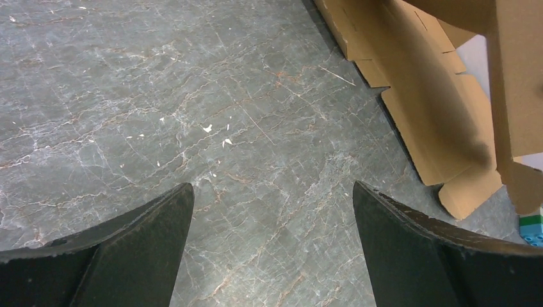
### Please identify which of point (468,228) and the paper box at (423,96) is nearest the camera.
It's point (468,228).

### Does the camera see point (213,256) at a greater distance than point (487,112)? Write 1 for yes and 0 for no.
0

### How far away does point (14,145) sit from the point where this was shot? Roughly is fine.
215 mm from the camera.

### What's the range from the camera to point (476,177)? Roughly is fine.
It's about 478 mm away.

